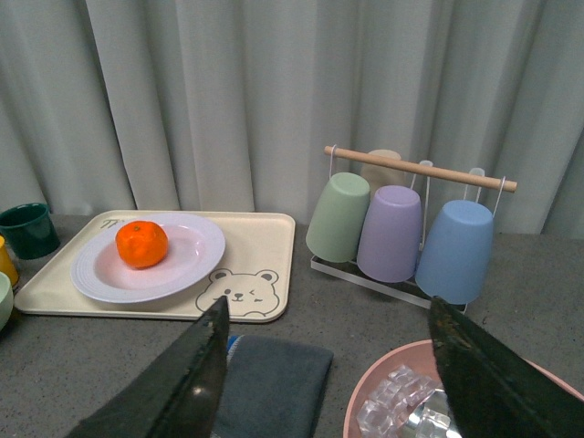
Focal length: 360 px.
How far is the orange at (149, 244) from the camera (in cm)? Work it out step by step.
Physical size ≈ 7.4 cm
Edges: (116, 244), (167, 244)
Size in the image = 167 - 116 = 51 px
Depth = focal length × physical size / size in the image = 360 × 7.4 / 51 = 52.2 cm
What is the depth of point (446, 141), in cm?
63.6
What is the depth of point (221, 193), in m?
0.683
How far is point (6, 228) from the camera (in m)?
0.568
